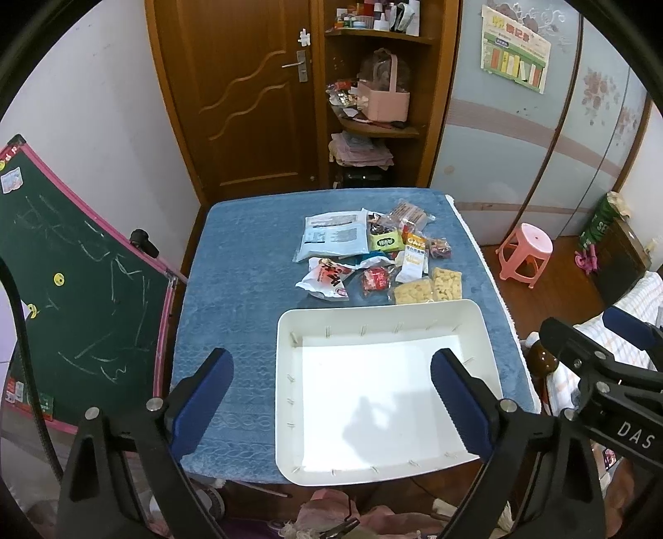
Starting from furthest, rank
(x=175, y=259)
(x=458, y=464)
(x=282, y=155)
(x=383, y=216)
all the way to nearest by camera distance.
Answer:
1. (x=282, y=155)
2. (x=175, y=259)
3. (x=383, y=216)
4. (x=458, y=464)

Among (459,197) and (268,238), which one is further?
(459,197)

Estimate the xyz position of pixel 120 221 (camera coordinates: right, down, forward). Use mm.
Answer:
(-837, -242, 748)

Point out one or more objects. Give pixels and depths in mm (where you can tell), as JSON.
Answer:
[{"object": "blue-covered table", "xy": [240, 265], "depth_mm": 519}, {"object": "pink stool", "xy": [523, 257], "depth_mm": 1122}, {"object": "white tray", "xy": [285, 373], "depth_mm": 350}, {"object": "red-and-white bag", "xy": [325, 282], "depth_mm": 431}, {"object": "pale blue pouch", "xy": [332, 238], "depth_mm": 511}, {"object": "green chalkboard", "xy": [71, 290]}]

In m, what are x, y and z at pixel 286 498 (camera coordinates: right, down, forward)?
(-0.166, 0.840, 0.715)

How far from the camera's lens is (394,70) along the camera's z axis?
694 mm

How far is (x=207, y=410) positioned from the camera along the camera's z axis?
0.081m

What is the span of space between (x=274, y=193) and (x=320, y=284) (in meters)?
1.400

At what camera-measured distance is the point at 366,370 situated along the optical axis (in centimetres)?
39.1

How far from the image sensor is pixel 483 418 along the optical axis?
0.062 metres

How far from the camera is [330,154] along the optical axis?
141.0 centimetres

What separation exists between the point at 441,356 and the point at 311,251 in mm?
422

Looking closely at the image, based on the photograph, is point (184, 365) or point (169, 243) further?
point (169, 243)

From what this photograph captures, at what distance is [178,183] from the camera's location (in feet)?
4.056

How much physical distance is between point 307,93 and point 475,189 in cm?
101.1

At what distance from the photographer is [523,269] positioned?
126.9 centimetres

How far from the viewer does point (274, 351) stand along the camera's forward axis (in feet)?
1.351

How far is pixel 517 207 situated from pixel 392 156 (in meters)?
0.823
